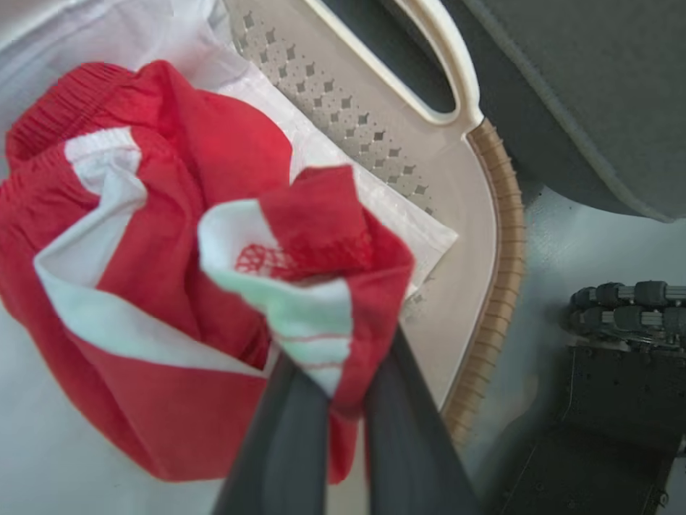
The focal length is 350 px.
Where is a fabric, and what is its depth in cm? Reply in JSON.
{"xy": [124, 161], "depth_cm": 12.6}
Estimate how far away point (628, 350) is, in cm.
30.7
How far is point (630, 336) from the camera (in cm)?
30.0
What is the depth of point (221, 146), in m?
0.14
